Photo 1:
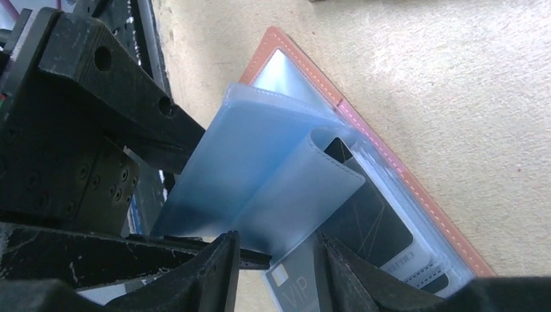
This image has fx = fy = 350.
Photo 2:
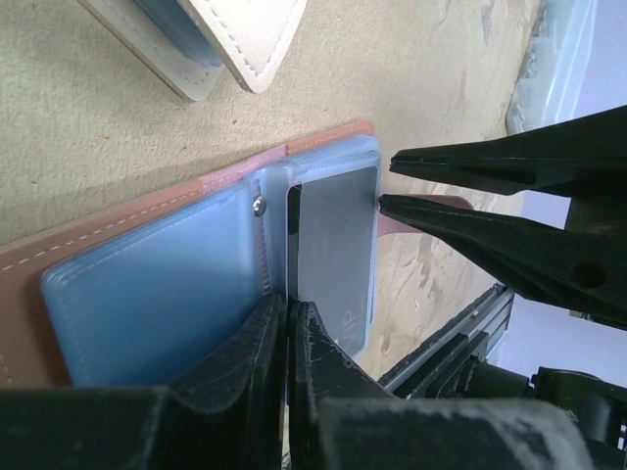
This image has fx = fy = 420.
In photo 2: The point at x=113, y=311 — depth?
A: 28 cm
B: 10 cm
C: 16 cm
B
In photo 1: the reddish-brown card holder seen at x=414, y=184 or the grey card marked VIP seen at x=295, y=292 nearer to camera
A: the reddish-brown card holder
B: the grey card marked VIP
A
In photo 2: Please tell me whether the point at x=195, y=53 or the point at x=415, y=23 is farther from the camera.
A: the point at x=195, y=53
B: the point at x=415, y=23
B
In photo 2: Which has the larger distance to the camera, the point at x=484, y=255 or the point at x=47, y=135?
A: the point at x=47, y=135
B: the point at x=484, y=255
B
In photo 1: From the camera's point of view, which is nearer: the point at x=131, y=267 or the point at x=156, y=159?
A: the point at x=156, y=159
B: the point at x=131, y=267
B
